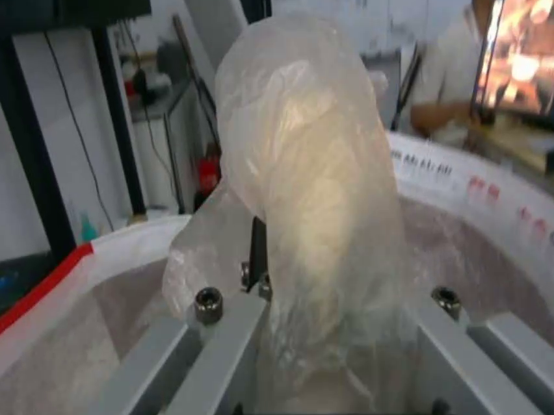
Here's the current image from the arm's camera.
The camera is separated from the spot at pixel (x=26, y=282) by 0.58 meters.
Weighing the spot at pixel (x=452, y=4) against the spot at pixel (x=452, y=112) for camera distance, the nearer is the spot at pixel (x=452, y=112).
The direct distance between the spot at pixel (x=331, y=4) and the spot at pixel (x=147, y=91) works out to 1.55 meters.
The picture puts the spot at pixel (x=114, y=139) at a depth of 1.29 meters.
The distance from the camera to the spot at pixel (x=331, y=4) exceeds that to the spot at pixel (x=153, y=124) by 0.83 meters.
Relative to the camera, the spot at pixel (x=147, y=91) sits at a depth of 1.76 meters.
